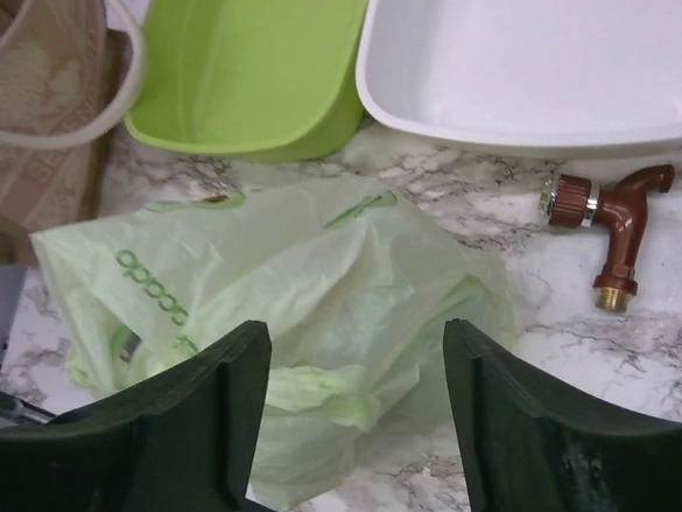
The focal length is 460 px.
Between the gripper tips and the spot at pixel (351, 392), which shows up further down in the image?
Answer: the spot at pixel (351, 392)
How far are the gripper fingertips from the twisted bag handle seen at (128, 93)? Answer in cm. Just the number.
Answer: 44.8
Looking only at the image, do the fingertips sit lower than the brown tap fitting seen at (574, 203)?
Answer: yes
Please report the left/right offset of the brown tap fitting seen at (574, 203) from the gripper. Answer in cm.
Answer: 14.4 to the right
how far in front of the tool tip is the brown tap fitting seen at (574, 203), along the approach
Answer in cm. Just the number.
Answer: 15.6
